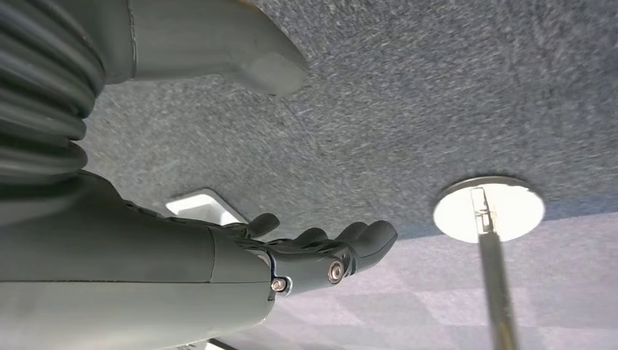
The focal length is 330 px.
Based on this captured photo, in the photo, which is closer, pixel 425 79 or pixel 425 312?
pixel 425 79

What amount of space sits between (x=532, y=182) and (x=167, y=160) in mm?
1247

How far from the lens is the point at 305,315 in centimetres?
227.4

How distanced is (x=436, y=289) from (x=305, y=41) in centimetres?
132.2

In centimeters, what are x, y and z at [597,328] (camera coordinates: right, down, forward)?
(127.0, 67.9, 141.7)

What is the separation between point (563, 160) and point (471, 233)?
354mm

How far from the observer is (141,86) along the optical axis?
1.02 m

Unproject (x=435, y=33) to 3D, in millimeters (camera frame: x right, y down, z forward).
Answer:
(267, -294, 680)

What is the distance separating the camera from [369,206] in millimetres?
1183

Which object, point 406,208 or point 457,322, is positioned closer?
point 406,208

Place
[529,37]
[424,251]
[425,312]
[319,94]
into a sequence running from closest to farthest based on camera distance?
[529,37], [319,94], [424,251], [425,312]

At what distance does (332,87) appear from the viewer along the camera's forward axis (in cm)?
84.9

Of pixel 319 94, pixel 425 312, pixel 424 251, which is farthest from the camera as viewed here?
pixel 425 312

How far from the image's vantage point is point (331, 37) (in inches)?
29.52

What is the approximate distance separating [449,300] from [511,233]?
0.77 meters

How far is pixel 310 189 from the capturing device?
46.89 inches

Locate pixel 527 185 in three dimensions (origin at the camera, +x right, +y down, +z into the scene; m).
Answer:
(0.611, 0.033, 0.901)

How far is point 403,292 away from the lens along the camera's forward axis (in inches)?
65.72

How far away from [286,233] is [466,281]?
0.82 metres

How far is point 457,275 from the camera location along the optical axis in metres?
1.41

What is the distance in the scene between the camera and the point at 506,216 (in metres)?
0.96

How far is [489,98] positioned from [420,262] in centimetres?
85.2
